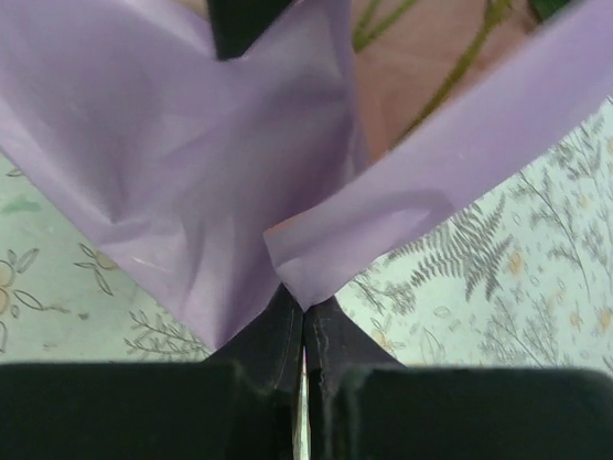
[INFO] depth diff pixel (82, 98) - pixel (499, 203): -13.1 cm.
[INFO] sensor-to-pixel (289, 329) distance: 9.6 cm.
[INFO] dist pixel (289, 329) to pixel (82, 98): 13.6 cm.
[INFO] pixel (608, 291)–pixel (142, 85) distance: 36.9 cm.
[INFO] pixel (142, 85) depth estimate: 18.8 cm.
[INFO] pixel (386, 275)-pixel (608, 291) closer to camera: Pixel (386, 275).
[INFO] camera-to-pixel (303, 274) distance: 12.7 cm.
